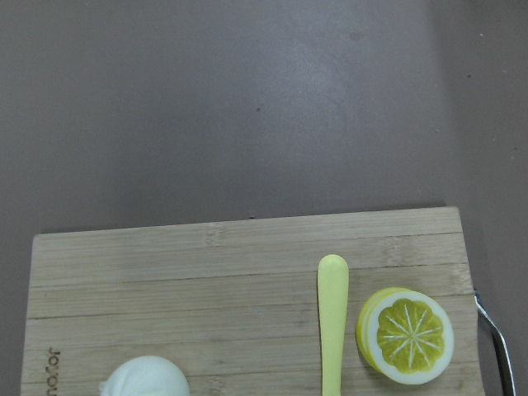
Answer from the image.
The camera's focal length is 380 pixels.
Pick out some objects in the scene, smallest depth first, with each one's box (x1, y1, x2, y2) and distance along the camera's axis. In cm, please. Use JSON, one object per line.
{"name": "white round object", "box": [101, 356, 190, 396], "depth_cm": 24.9}
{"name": "yellow lemon slice", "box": [356, 287, 454, 384], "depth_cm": 25.3}
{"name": "yellow plastic utensil", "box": [318, 254, 349, 396], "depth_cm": 27.4}
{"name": "wooden cutting board", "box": [21, 207, 483, 396], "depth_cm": 28.1}

